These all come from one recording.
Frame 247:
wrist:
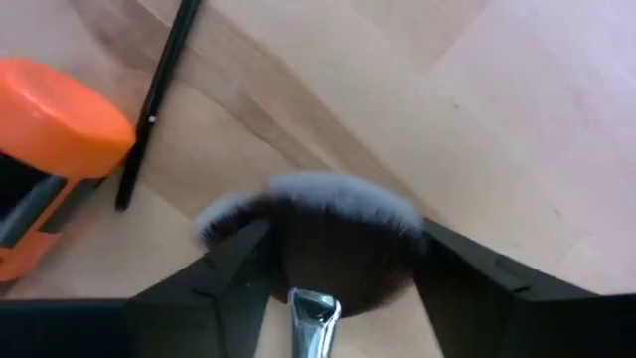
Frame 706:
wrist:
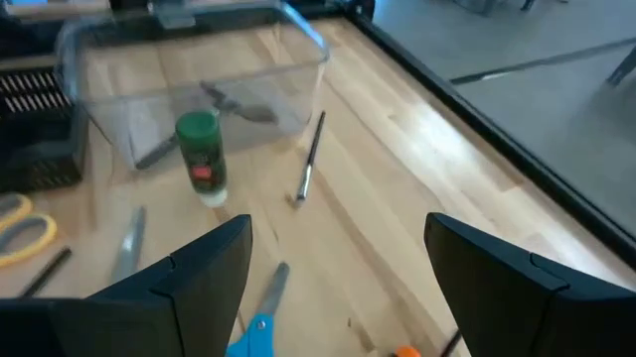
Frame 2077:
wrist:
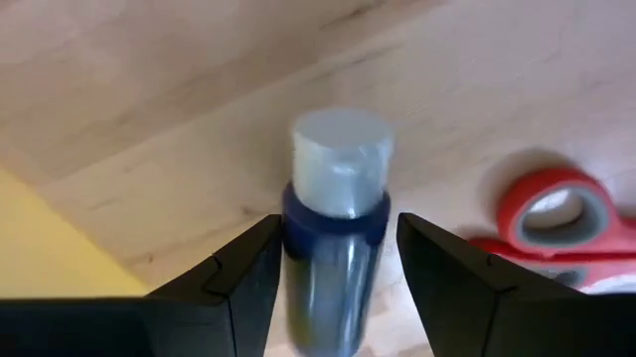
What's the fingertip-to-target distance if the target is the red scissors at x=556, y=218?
4 inches
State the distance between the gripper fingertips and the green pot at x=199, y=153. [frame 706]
7 inches
